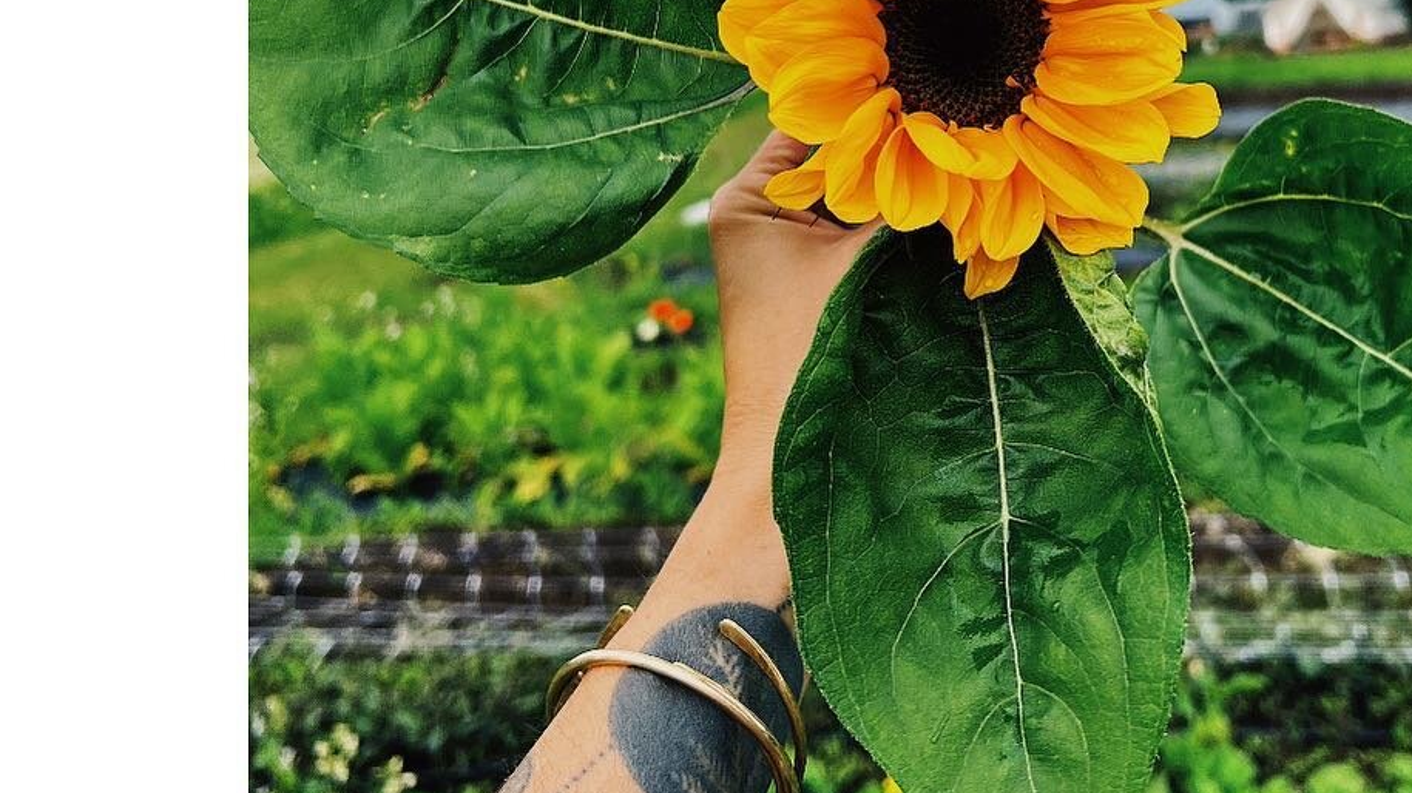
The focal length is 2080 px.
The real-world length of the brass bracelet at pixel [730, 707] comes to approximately 7 cm.
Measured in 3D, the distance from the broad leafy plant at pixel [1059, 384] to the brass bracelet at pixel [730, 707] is 14 cm.
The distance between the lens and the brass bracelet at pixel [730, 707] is 56 cm.
